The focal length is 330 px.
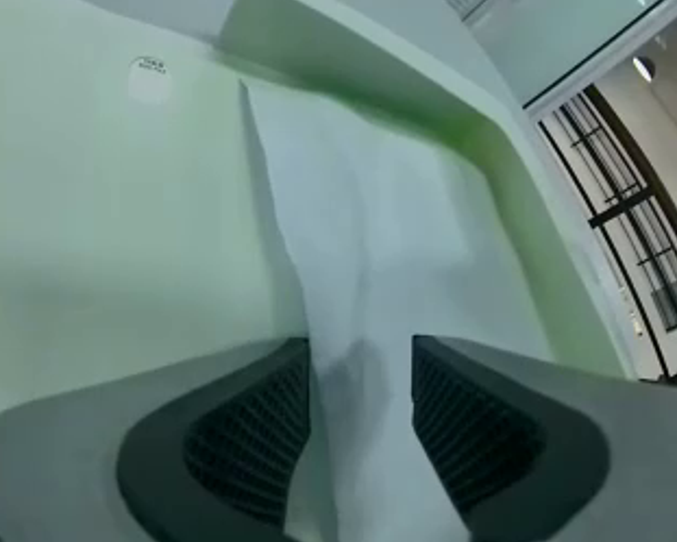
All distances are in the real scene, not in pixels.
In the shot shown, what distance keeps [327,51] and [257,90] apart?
44 mm

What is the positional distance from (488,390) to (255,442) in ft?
0.22

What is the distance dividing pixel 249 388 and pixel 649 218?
2464 millimetres

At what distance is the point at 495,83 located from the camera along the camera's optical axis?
20.95 inches

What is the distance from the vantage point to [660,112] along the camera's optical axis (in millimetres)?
3110

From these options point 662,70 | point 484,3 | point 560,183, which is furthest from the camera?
point 662,70

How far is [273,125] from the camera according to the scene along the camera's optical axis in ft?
0.51

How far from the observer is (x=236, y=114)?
148 millimetres

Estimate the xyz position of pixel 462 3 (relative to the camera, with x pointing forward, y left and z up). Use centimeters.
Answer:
(82.2, -42.4, 89.5)

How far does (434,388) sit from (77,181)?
142 mm

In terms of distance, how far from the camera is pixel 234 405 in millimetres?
83

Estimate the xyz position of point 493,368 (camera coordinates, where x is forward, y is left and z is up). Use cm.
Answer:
(9.1, -4.3, -3.0)

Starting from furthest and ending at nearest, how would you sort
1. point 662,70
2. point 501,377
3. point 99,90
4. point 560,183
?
point 662,70, point 560,183, point 99,90, point 501,377

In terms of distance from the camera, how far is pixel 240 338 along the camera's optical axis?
12.0cm

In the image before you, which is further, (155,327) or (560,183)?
(560,183)

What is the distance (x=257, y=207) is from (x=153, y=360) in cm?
7.3

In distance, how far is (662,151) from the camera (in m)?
3.31

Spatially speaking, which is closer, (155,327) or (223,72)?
(155,327)

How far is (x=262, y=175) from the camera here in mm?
148

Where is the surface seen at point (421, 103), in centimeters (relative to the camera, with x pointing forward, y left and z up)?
(19.3, -5.5, 11.0)

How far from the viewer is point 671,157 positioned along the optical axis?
127.58 inches

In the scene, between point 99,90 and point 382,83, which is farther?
point 382,83

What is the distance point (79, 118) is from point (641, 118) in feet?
19.74
